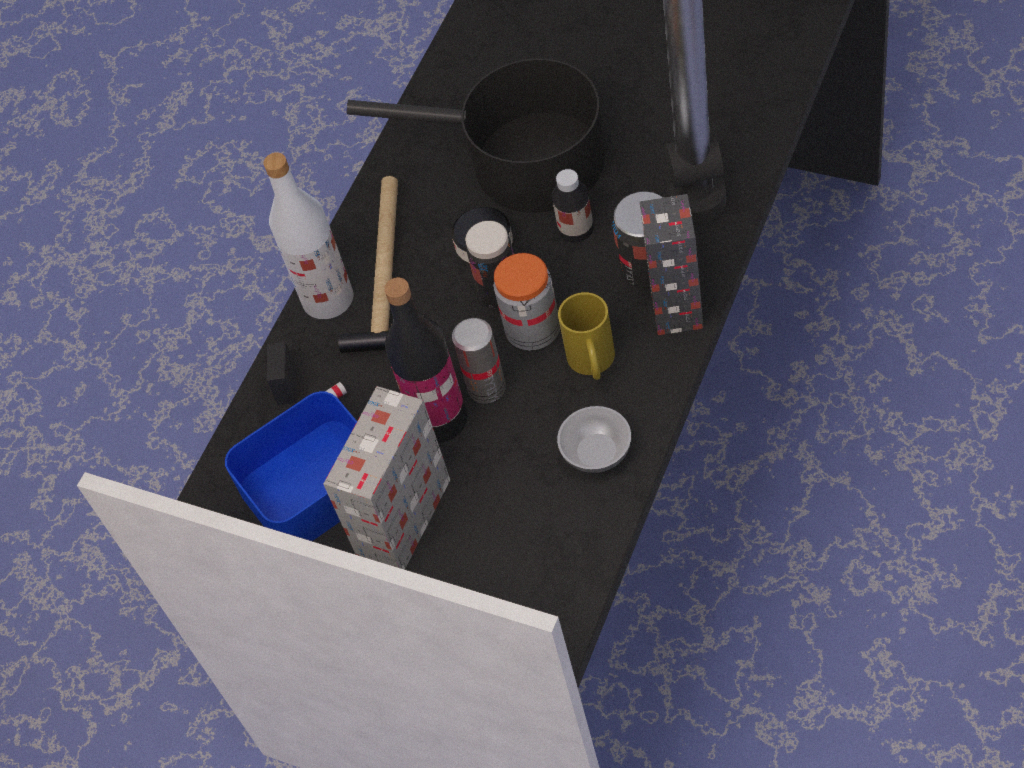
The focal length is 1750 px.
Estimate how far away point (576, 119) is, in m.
2.635
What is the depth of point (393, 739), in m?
2.517
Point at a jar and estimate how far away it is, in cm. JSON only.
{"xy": [487, 256], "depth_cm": 236.3}
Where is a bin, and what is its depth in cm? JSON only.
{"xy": [293, 466], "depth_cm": 236.4}
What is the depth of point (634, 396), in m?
2.352
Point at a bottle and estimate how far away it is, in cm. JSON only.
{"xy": [423, 362], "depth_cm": 220.1}
